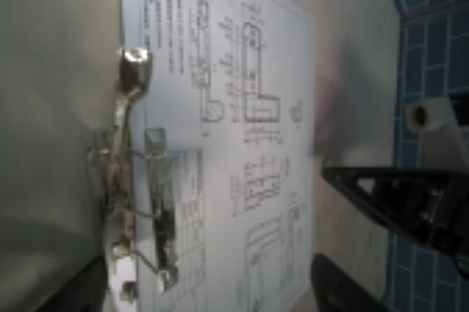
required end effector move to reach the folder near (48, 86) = 6.5 cm to the left, 6.9 cm up and 2.5 cm forward
